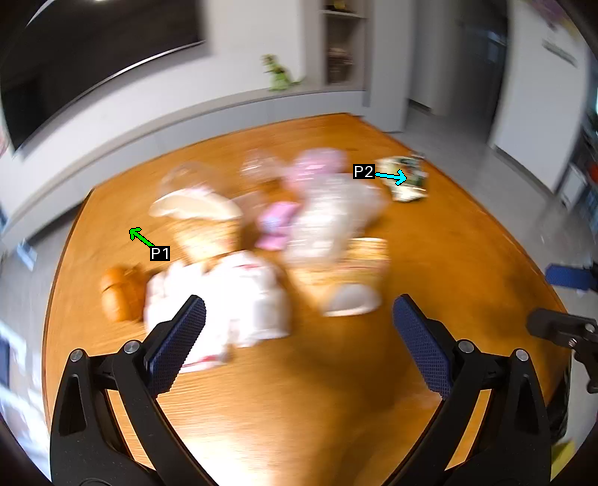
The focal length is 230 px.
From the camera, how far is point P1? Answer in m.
About 0.301m.
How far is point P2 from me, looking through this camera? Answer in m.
About 0.320m.
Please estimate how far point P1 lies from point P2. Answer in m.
About 0.439m.
